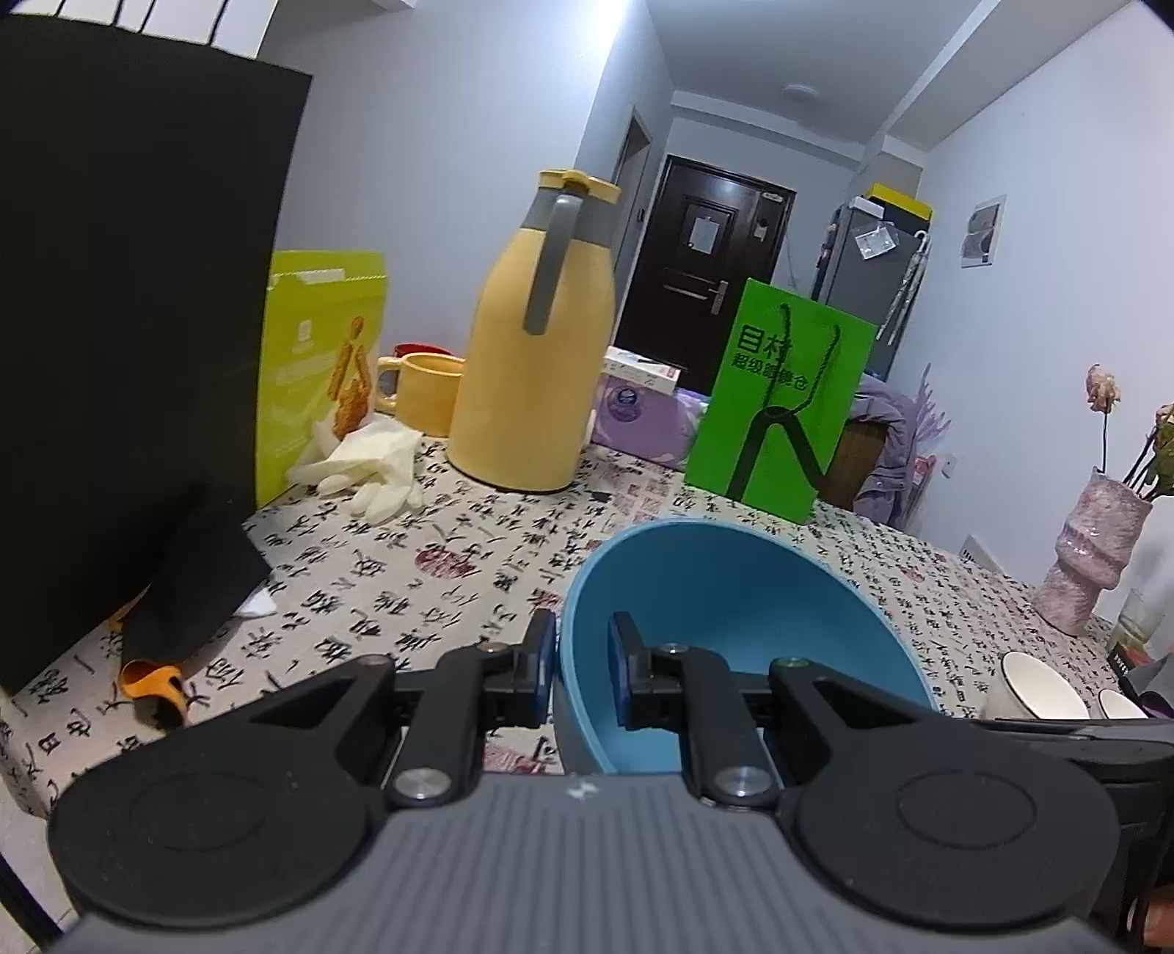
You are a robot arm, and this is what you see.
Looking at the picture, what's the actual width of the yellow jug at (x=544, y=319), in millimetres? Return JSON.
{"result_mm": 134}
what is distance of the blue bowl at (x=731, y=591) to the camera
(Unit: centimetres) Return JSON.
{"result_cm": 22.1}
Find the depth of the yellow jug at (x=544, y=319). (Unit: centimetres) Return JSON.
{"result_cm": 47.4}
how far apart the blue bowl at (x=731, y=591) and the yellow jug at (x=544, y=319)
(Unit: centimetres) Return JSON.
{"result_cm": 33.3}
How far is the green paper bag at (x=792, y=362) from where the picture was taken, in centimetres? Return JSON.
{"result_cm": 63.5}
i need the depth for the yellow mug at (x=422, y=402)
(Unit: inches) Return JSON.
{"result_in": 24.4}
